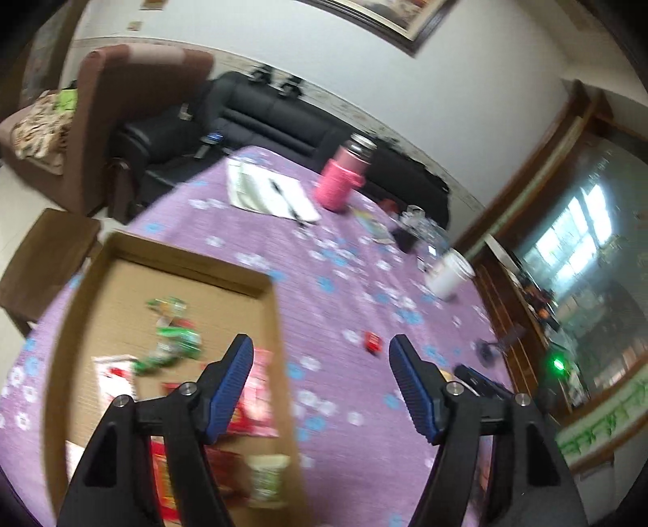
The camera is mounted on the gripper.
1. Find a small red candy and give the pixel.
(x=374, y=341)
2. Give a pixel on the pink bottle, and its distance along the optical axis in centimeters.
(x=342, y=178), 51.0 cm
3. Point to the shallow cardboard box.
(x=170, y=256)
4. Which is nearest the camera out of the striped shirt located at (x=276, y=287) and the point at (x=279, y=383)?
This image doesn't seem to have a striped shirt in it.
